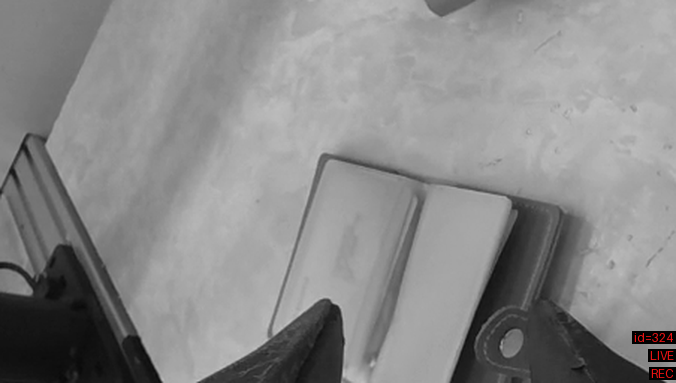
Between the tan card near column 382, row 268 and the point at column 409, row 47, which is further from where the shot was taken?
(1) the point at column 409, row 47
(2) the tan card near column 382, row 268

1

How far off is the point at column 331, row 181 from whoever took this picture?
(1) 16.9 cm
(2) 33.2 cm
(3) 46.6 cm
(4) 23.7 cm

2

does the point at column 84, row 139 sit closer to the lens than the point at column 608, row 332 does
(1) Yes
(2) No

2

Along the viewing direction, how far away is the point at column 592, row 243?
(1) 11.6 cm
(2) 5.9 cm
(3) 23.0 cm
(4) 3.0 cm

3

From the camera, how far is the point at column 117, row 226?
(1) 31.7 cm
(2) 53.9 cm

2

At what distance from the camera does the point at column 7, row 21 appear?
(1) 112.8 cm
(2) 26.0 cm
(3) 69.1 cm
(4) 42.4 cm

3

